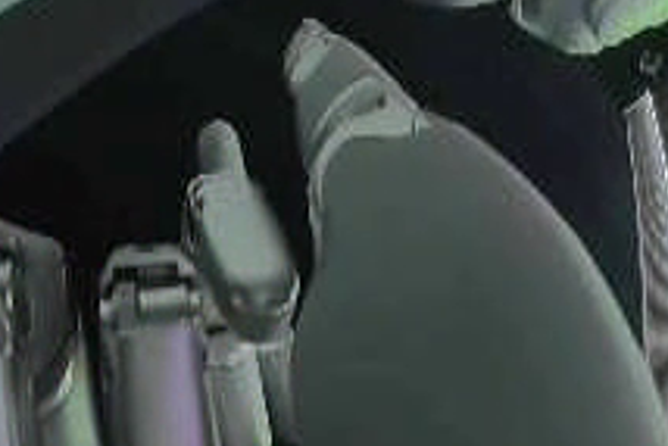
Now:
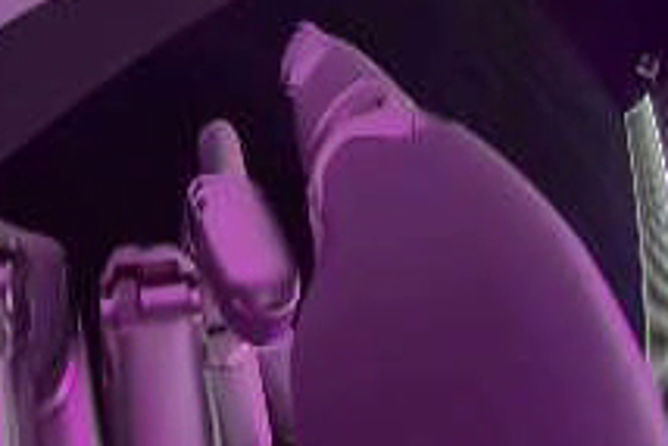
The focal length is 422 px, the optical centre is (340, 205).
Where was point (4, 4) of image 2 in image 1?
out of view
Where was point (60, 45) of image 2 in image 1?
[61, 31]
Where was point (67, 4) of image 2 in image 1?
out of view
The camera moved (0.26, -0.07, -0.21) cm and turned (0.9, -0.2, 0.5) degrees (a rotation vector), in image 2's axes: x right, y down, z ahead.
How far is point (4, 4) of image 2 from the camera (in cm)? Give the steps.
Same point in image 1: out of view, so can't triangulate
Depth ≈ 17.3 cm
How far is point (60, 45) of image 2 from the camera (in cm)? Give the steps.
Same point in image 1: (61, 31)
Lens distortion: too large to triangulate
Depth ≈ 24.6 cm
